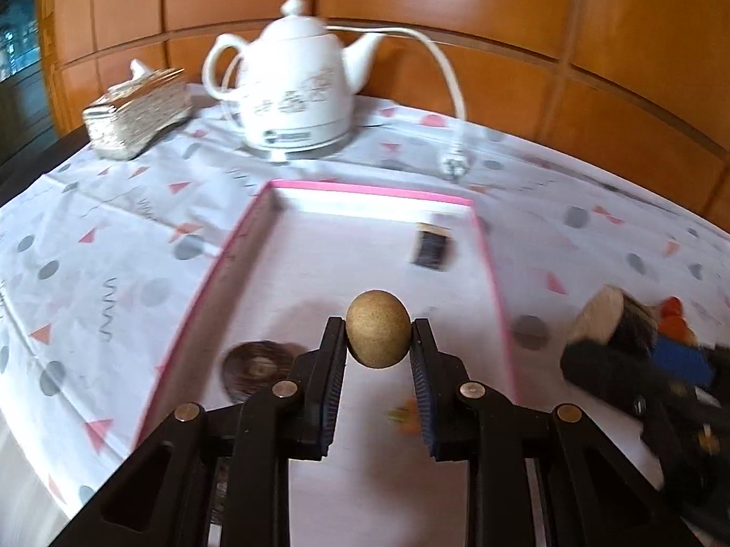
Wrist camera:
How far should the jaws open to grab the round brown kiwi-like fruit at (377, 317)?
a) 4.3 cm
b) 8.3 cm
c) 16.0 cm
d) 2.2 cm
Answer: d
